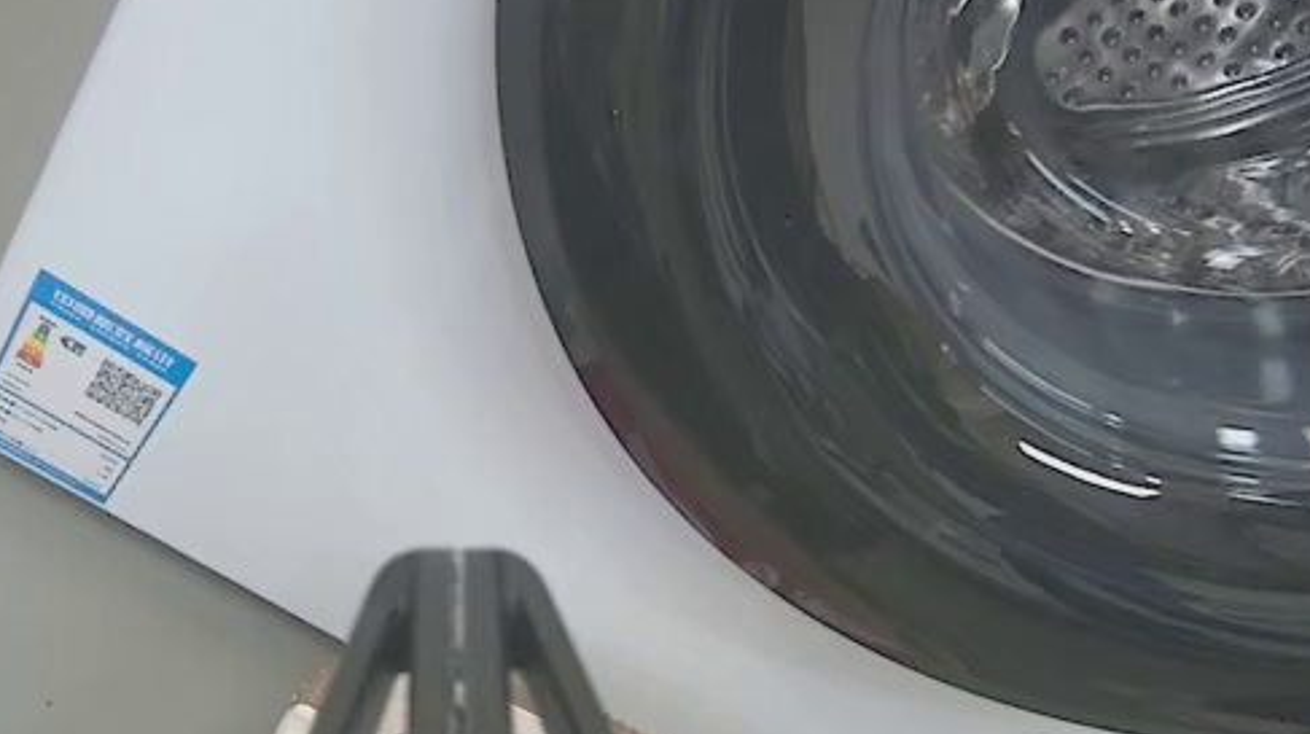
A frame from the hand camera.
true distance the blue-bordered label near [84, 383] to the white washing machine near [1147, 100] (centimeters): 39.5
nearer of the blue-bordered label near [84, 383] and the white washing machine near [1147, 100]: white washing machine
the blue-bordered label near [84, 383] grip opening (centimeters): 6.8
